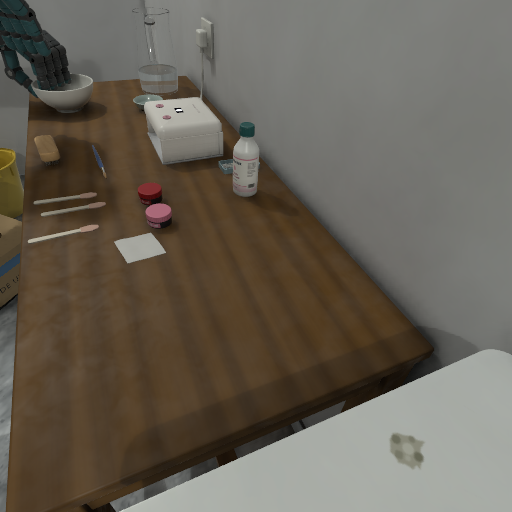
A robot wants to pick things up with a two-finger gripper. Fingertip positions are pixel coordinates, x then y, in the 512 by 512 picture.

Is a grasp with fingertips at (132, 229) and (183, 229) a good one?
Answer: No

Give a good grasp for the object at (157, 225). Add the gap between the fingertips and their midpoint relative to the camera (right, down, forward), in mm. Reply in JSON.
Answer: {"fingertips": [[140, 222], [178, 217]], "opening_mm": 66, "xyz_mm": [-168, -63, 637]}

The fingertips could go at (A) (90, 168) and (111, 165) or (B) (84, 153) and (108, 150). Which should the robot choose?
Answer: A

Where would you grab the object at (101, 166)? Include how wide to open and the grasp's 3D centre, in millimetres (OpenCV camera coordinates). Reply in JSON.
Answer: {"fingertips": [[91, 163], [107, 161]], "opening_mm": 33, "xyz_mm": [-336, -201, 784]}

